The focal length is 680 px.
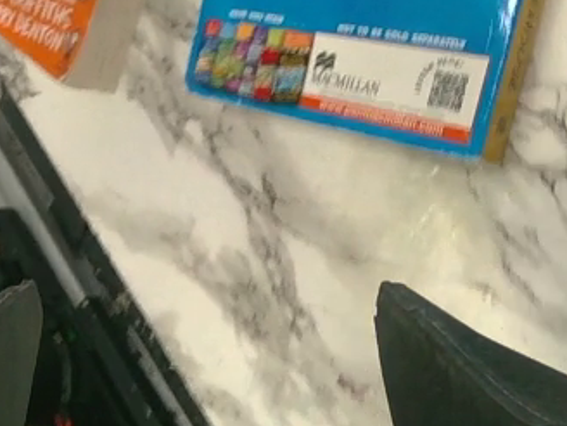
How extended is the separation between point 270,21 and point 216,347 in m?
0.149

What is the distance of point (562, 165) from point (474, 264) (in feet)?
0.147

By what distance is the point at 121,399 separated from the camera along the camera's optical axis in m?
0.353

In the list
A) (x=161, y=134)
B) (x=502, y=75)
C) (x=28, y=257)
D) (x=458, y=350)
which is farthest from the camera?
(x=28, y=257)

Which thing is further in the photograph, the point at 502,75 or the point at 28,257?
the point at 28,257

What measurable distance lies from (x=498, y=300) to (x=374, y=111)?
7.9cm

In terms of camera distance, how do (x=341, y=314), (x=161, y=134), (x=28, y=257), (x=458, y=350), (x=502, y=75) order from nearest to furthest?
1. (x=458, y=350)
2. (x=502, y=75)
3. (x=341, y=314)
4. (x=161, y=134)
5. (x=28, y=257)

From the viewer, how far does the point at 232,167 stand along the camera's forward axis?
0.310 m

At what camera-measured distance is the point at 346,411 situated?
0.911 feet

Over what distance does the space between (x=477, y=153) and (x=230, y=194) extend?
0.124 m

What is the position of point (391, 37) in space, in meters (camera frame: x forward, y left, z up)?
(0.239, -0.037, 0.061)

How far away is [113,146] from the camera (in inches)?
14.06

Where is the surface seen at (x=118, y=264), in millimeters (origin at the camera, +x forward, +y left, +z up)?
(357, 88, -27)

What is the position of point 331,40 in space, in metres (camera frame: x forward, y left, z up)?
(0.252, -0.017, 0.063)

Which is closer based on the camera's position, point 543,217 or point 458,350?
point 458,350

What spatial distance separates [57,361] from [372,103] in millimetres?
232

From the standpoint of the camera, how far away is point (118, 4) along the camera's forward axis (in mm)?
329

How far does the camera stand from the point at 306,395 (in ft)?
0.945

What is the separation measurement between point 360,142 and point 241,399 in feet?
0.422

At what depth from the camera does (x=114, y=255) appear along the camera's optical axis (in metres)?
0.358

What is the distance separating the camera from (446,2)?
0.228m

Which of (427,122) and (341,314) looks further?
(341,314)

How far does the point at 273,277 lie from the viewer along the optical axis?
0.298 meters
